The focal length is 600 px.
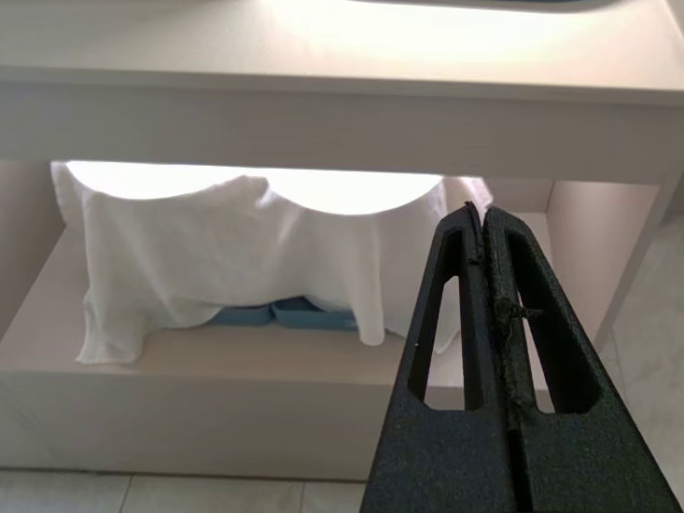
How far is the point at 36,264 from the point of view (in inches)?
39.62

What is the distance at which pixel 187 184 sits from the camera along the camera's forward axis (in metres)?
0.772

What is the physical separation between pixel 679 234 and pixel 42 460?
1459 mm

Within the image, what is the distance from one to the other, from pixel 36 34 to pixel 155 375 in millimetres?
499

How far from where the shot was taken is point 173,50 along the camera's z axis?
1.639ft

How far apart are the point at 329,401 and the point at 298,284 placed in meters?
0.188

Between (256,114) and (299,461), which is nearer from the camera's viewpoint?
(256,114)

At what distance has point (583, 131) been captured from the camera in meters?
0.474

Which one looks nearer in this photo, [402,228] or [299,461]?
[402,228]

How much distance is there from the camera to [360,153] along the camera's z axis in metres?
0.523

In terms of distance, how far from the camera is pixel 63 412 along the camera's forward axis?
0.999 m

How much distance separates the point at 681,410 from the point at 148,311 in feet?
3.380

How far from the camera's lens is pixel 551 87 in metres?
0.443

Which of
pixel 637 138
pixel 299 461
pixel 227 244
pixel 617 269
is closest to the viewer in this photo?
pixel 637 138

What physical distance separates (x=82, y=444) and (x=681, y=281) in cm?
128.8

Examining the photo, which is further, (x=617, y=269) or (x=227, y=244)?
(x=227, y=244)

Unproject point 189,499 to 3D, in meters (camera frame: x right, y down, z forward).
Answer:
(-0.266, 0.433, 1.129)

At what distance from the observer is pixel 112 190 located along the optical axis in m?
0.773

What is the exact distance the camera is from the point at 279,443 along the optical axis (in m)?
1.021

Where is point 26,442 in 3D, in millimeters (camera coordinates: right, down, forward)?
(-522, 313, 1104)

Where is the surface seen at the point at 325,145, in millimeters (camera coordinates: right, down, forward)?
(-13, -93, 521)

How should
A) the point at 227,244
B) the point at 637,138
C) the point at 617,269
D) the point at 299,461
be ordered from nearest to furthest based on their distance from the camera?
the point at 637,138 < the point at 617,269 < the point at 227,244 < the point at 299,461

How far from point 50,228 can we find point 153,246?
325 millimetres
